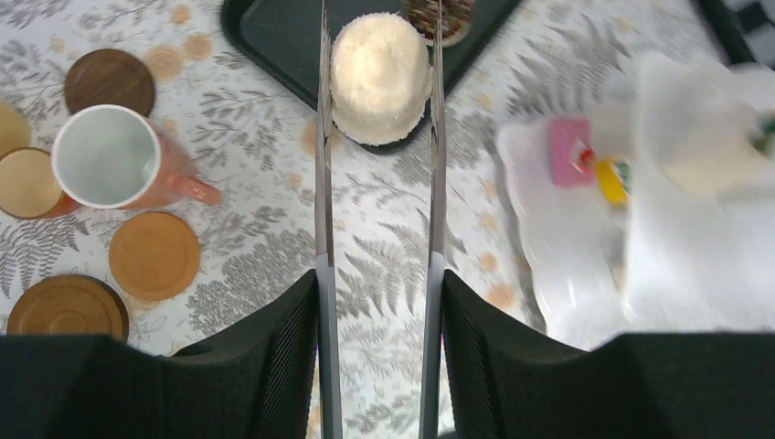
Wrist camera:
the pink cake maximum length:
0.068 m
